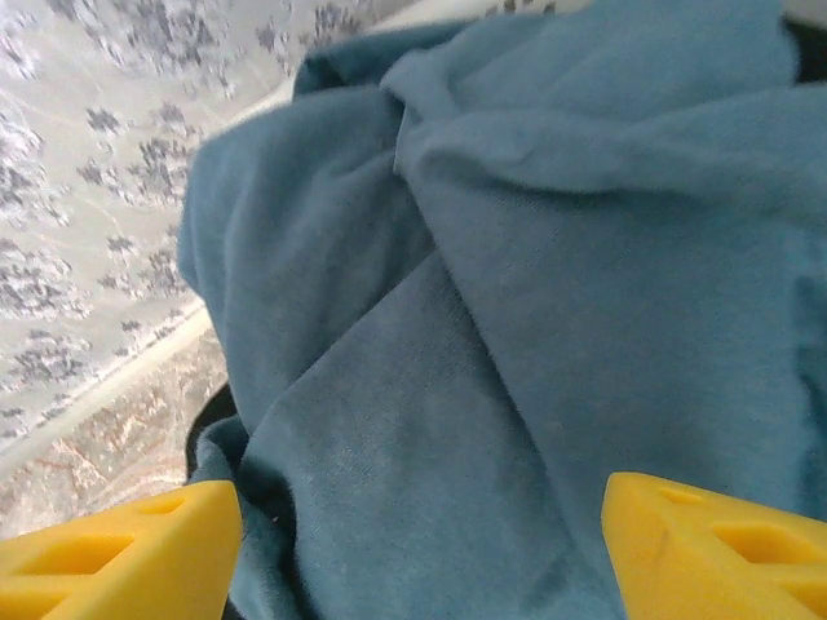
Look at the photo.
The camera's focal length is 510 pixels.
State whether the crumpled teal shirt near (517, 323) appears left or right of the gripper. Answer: right
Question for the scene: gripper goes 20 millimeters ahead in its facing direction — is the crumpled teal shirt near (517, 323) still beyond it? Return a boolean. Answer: true
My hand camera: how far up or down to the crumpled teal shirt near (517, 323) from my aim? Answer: up by 21 millimeters
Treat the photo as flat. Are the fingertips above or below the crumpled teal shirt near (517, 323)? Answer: below
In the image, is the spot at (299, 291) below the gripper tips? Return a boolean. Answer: false
